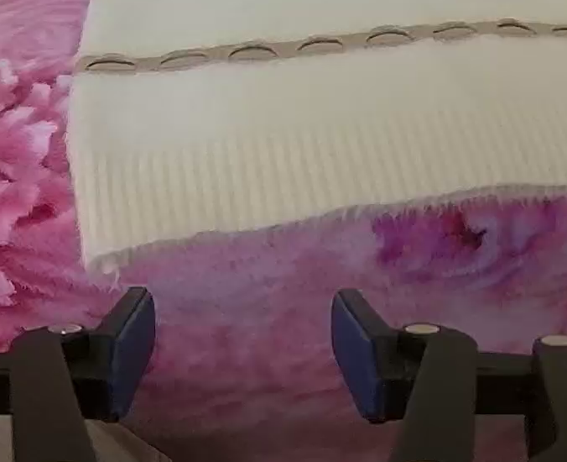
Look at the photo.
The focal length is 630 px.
does the spot at pixel <466, 171> exceed 500 mm in distance from the camera
Return a boolean.
False
Any idea how far the spot at pixel <458, 17> is from the spot at pixel <228, 55>? No need to be exact.
130 mm
what is distance of the spot at pixel <39, 68> to the camera
No need to be exact.
318 mm
Let me know whether the spot at pixel <323, 60> is farther from the camera than 570 mm. Return a boolean.
False
Quick check: how far is the spot at pixel <365, 270> from the spot at pixel <39, 68>? No need to be exact.
203 mm
Camera-to-spot at pixel <458, 17> range? No need to be exact.
325 mm
